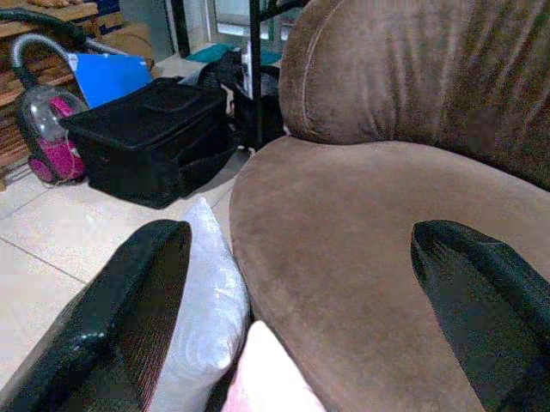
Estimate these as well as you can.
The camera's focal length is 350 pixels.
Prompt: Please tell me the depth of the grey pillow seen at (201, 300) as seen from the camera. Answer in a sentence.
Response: The camera sees the grey pillow seen at (201, 300) at a depth of 46.5 cm.

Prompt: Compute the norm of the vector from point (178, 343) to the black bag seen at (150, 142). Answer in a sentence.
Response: The distance separating point (178, 343) and the black bag seen at (150, 142) is roughly 67.0 cm.

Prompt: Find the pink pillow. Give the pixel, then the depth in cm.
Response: (265, 374), 38.9 cm

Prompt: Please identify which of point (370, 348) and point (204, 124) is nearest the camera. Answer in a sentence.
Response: Between point (370, 348) and point (204, 124), the one closer to the camera is point (370, 348).

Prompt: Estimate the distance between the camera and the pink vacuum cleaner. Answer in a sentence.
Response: The distance from the camera to the pink vacuum cleaner is 110.2 cm.

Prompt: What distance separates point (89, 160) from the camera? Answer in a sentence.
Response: Measured from the camera, point (89, 160) is 110.4 cm away.

